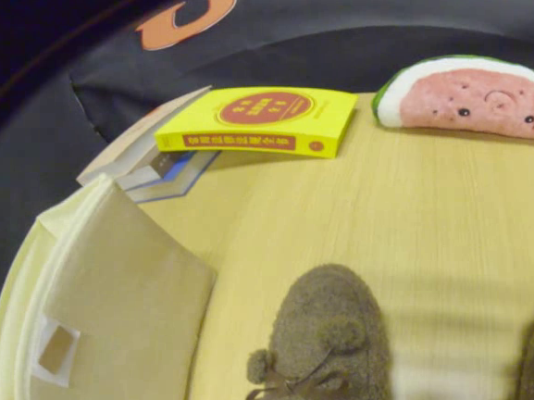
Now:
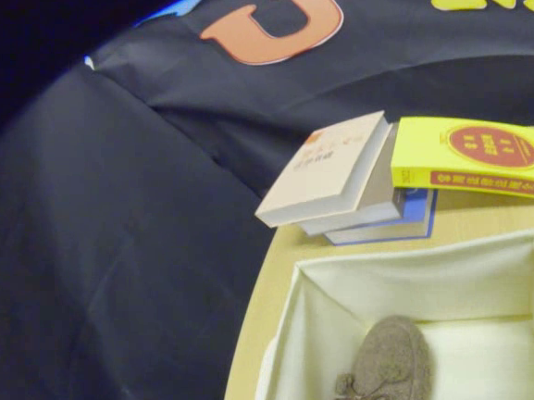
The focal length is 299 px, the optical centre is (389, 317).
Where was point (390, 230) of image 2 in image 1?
[155, 190]
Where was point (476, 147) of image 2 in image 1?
[242, 110]
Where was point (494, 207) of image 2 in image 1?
[243, 165]
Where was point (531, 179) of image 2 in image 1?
[271, 132]
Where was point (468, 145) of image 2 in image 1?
[236, 109]
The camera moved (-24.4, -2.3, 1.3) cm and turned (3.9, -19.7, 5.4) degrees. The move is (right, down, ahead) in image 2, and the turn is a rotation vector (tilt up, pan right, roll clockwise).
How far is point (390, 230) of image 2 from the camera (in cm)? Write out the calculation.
Match in image 1: (155, 190)
Lens distortion: too large to triangulate
Depth by eye ≈ 39.5 cm
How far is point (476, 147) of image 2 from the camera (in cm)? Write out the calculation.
Match in image 1: (242, 110)
Lens distortion: too large to triangulate
Depth by eye ≈ 33.2 cm
